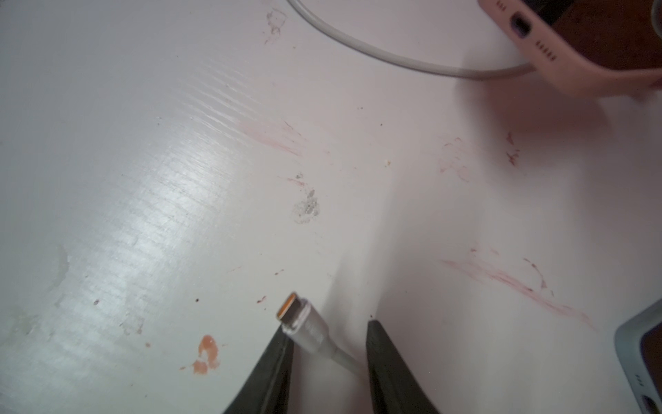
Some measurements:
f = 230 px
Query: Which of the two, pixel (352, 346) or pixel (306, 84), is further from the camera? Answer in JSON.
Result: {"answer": "pixel (306, 84)"}
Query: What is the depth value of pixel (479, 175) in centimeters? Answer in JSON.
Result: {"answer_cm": 15.0}
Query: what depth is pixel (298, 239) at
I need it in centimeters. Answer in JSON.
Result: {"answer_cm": 11.5}
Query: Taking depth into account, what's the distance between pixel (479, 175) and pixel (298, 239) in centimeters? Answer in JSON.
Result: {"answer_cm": 12.3}
